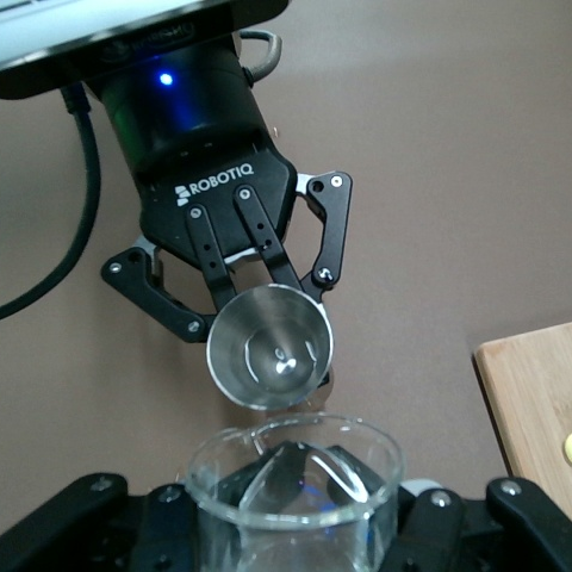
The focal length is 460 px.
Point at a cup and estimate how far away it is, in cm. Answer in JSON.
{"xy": [294, 491], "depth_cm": 13.2}
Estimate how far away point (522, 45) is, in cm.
44.7
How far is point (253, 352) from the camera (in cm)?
18.7
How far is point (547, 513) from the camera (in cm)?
9.7
